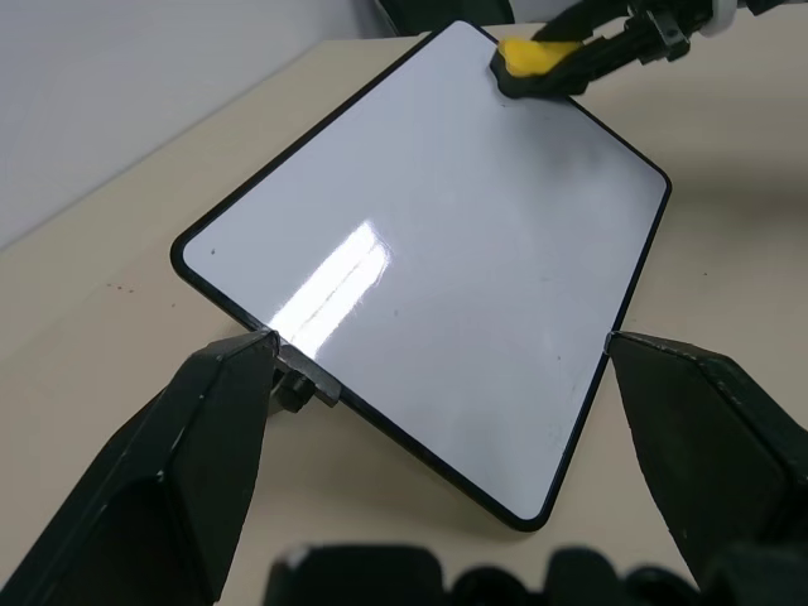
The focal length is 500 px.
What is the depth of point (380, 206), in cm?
24.0
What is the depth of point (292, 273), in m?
0.209
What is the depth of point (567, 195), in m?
0.291
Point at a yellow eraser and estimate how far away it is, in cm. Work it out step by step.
Pixel: (528, 57)
Edge pixels: (537, 75), (539, 42)
Size in the image = √((539 − 537)² + (75 − 42)²) = 33 px
Actual size ≈ 1.9 cm
Depth = focal length × actual size / size in the image = 500 × 1.9 / 33 = 28.8 cm
